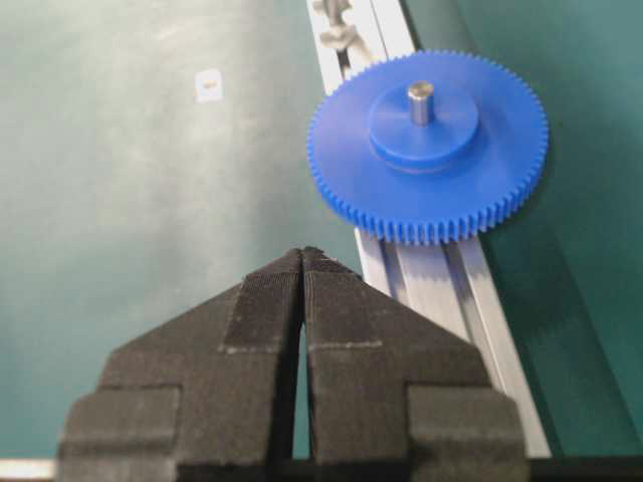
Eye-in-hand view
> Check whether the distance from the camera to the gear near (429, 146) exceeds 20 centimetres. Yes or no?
yes
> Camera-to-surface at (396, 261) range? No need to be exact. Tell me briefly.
It's 34 centimetres away.
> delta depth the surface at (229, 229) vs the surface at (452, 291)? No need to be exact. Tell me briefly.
Close to 7 centimetres.
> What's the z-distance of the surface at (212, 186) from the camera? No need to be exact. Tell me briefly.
The camera is 40 centimetres from the surface at (212, 186).
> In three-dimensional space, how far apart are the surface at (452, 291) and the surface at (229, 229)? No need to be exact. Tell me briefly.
Best guess: 14 centimetres.
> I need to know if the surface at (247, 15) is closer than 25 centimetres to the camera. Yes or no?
no
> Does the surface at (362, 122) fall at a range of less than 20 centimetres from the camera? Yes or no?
no
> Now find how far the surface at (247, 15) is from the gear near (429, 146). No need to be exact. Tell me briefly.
It's about 24 centimetres.
